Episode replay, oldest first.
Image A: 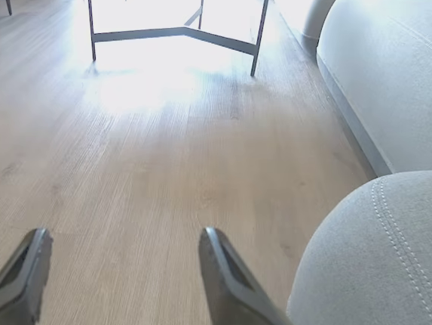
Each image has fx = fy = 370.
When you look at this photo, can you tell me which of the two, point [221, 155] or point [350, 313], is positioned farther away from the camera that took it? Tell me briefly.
Point [221, 155] lies farther out.

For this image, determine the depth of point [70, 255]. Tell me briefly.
Roughly 66.9 cm.

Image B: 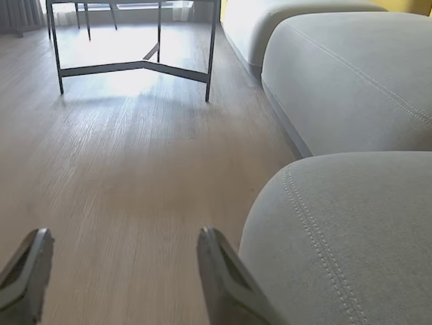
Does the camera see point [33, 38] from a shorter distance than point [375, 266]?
no

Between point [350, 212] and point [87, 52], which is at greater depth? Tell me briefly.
It's point [87, 52].

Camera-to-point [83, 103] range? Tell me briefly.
Roughly 147.3 cm from the viewpoint.

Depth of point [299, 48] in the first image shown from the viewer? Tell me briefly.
Looks like 169.4 cm.

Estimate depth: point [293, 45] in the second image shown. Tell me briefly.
It's about 120.9 cm away.

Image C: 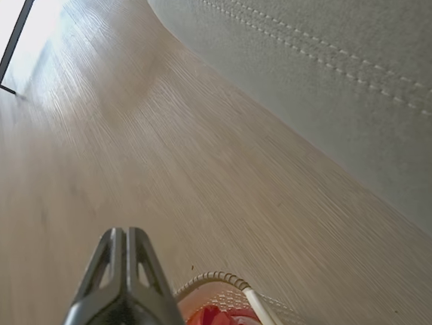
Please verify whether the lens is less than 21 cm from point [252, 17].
no

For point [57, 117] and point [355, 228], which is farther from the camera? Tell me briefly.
My answer is point [57, 117].

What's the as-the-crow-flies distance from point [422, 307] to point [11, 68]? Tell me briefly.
Straight line: 185.9 cm.

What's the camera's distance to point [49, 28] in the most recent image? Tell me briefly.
It's roughly 145.5 cm from the lens.

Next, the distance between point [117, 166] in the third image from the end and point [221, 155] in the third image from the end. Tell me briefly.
That's roughly 27.2 cm.

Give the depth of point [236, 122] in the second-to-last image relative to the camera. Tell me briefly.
Roughly 135.3 cm.

